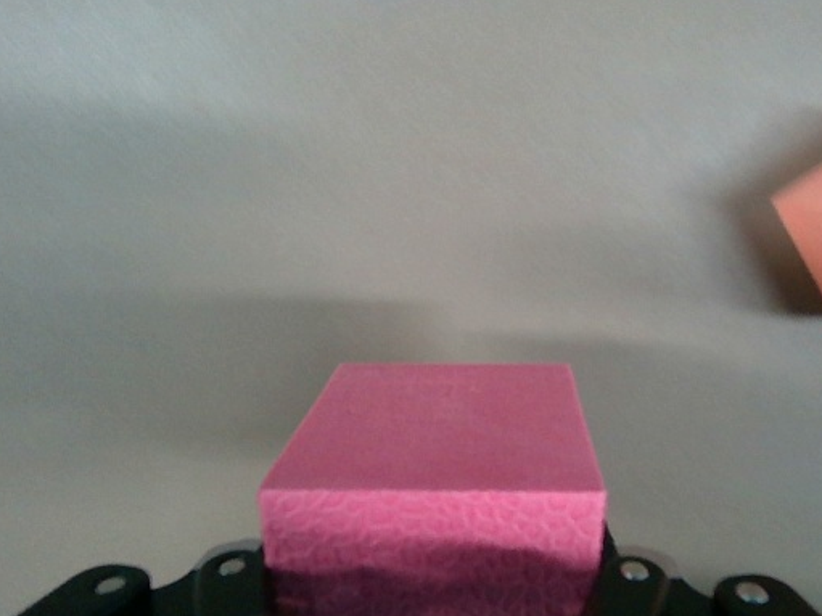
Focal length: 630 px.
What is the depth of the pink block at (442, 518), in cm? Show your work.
Physical size: about 6.0 cm
Edges: (263, 518), (604, 518)
Size in the image = 604 - 263 = 341 px
Depth = focal length * physical size / size in the image = 630 * 6.0 / 341 = 11.1 cm
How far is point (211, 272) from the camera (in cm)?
24.0
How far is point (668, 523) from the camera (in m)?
0.28
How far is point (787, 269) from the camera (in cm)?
25.5
